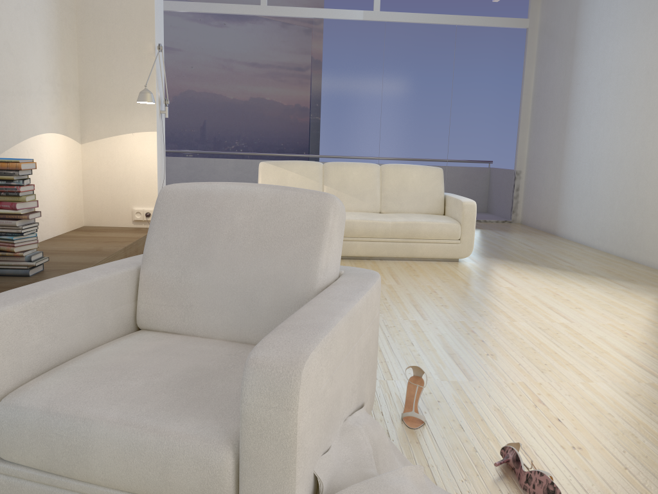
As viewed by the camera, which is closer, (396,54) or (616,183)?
(616,183)

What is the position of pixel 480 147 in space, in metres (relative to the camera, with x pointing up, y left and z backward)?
(1.43, -2.19, -8.23)

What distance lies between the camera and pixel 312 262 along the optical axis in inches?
66.8

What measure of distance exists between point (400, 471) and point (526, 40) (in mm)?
7937

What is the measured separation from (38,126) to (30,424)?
3.84 m

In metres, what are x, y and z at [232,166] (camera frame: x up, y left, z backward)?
(1.29, 1.55, -9.16)

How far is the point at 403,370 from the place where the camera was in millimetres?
2594

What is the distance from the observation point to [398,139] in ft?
26.7

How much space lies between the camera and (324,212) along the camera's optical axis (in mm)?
1738

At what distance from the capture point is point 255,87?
13654mm

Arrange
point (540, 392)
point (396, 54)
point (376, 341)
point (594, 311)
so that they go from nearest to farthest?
point (376, 341) < point (540, 392) < point (594, 311) < point (396, 54)

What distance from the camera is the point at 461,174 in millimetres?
8278

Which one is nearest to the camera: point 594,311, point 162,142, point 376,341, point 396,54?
point 376,341

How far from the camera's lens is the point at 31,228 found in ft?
11.4

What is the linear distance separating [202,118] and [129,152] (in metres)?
7.69

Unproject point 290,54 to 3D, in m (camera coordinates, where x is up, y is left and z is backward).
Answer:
(4.79, 0.97, -14.22)

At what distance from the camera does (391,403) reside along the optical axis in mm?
2244

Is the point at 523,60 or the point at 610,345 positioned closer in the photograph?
the point at 610,345

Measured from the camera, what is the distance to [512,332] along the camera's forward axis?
321cm

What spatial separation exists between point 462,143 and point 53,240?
566 centimetres

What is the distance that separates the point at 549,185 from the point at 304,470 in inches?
278

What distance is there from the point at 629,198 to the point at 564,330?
3068 mm
